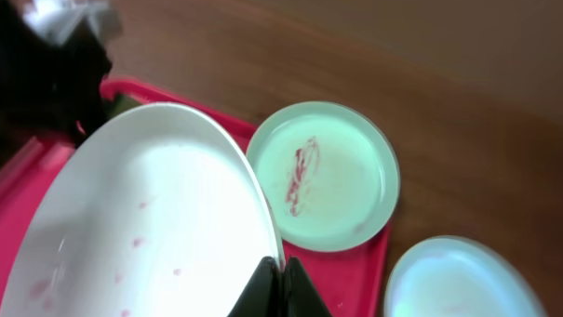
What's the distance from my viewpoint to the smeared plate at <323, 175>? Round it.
The smeared plate at <323, 175> sits about 38 centimeters away.
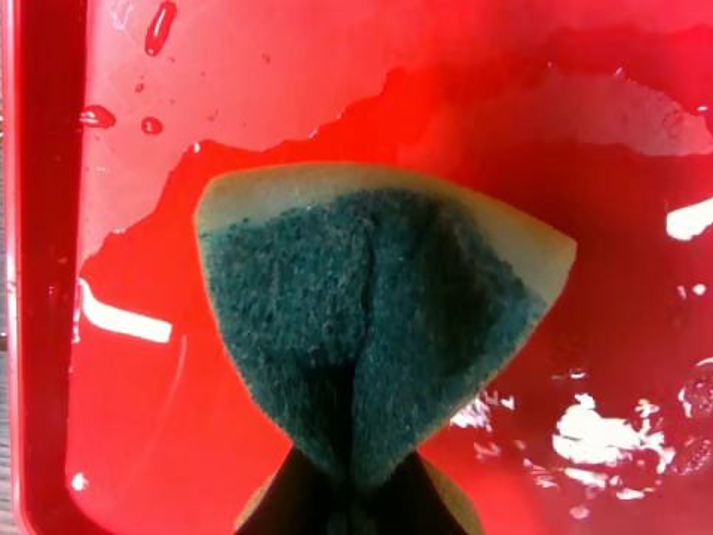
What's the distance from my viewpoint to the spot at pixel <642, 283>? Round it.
The spot at pixel <642, 283> sits about 18 centimeters away.
